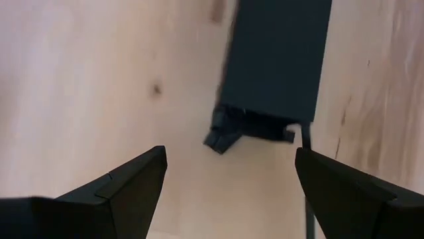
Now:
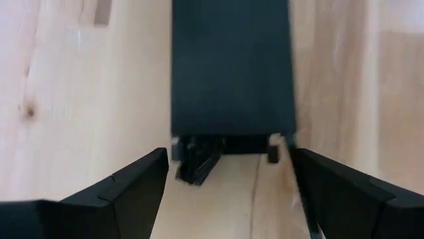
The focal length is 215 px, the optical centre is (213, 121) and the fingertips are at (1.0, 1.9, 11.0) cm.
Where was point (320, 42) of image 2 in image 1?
[395, 53]
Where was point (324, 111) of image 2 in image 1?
[394, 110]
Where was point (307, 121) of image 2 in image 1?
[380, 117]
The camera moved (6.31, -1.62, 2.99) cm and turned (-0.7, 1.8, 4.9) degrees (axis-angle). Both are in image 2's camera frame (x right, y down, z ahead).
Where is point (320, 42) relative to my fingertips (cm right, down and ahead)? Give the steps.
In image 1: (395, 53)
Lens distortion: small
Corrected for the turn = (395, 53) rotated by (0.7, -1.8, -4.9) degrees = (378, 37)
Shift in x = 378 − 320 = 58 px
Pixels from centre = 378 − 213 = 165 px
Depth = (focal length × move right − pixels from centre × move ahead) ÷ shift = (215 × 6.31 − 165 × 2.99) ÷ 58 = (1356.65 − 493.35) ÷ 58 = 863.3 ÷ 58 = 14.9 cm
Right of the camera ≈ 7.5 cm
Down from the camera ≈ -5.6 cm
From the fingertips = (right, down, depth) − fingertips = (7.5, -5.6, 14.9) − (1.0, 1.9, 11.0) = (6.5, -7.5, 3.9) cm
Would closing now pinch that exact spot? no
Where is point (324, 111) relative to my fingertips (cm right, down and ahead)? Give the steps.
In image 1: (394, 110)
Lens distortion: small
Corrected for the turn = (394, 110) rotated by (0.7, -1.8, -4.9) degrees = (381, 93)
Shift in x = 381 − 324 = 57 px
Pixels from centre = 381 − 213 = 168 px
Depth = (focal length × move right − pixels from centre × move ahead) ÷ shift = (215 × 6.31 − 168 × 2.99) ÷ 57 = (1356.65 − 502.32) ÷ 57 = 854.33 ÷ 57 = 15.0 cm
Right of the camera = (x − centre x) × depth ÷ focal length = (324 − 213) × 15.0 ÷ 215 = 7.7 cm
Down from the camera = (y − centre y) × depth ÷ focal length = (111 − 121) × 15.0 ÷ 215 = -0.7 cm
From the fingertips = (right, down, depth) − fingertips = (7.7, -0.7, 15.0) − (1.0, 1.9, 11.0) = (6.7, -2.6, 4.0) cm
Would closing now pinch that exact spot? no
